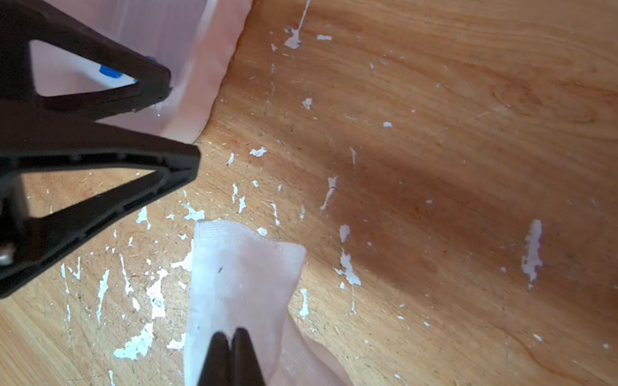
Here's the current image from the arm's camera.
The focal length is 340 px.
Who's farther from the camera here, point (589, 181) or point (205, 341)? point (589, 181)
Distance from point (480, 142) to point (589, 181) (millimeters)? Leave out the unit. 49
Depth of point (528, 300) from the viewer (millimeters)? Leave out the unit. 208
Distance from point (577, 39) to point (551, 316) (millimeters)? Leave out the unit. 134
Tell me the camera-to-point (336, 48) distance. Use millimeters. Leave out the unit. 229
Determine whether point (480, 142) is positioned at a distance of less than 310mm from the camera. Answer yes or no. yes
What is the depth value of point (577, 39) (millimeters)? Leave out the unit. 211
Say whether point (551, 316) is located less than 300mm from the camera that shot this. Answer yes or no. yes
